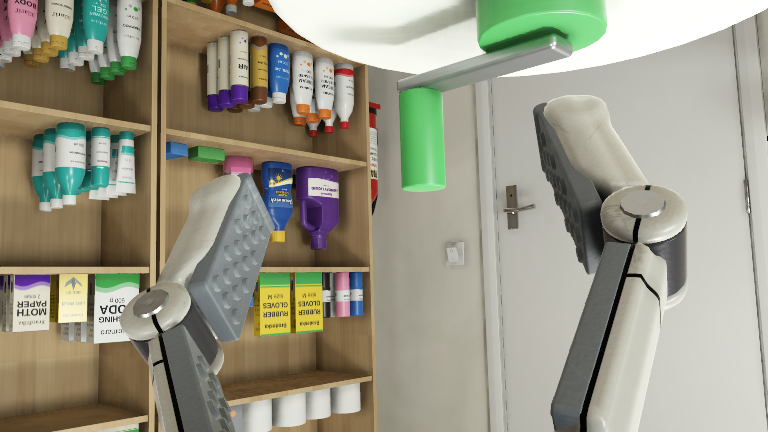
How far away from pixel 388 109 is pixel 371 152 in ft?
0.808

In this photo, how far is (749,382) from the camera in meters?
1.699

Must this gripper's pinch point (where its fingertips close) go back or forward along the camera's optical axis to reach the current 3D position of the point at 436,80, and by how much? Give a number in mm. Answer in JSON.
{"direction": "forward", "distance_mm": 209}

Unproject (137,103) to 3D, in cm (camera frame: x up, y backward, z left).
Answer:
(30.6, -176.7, 67.1)

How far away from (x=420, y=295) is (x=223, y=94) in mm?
1042

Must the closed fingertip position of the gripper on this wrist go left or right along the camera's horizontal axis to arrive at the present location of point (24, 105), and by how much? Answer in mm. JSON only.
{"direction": "left", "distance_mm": 824}

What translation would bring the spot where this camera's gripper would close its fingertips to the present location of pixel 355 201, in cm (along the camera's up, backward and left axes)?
(4.8, -219.6, 10.4)

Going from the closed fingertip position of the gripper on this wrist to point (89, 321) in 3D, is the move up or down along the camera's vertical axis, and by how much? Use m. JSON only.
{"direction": "down", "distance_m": 0.265}

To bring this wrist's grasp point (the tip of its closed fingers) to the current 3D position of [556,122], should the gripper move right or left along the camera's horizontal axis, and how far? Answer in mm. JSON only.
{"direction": "right", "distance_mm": 30}

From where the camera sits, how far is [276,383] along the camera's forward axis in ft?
6.895

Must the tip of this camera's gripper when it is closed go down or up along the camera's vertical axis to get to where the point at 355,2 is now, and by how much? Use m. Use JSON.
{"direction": "up", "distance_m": 0.100}

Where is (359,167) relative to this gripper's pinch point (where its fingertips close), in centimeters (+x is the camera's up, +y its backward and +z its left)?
(16.9, -218.4, 9.0)

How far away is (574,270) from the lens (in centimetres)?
205.1

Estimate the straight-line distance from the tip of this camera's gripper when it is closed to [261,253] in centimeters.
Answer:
3.1

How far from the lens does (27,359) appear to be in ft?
5.583

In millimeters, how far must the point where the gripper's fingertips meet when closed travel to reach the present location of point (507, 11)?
187

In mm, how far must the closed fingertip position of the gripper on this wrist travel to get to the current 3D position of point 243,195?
32

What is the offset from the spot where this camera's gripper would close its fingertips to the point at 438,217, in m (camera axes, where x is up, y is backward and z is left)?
(-0.009, -2.311, -0.203)

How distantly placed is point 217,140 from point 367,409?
1.043m

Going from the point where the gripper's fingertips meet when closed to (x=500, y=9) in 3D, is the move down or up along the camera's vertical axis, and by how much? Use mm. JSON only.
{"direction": "up", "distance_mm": 89}
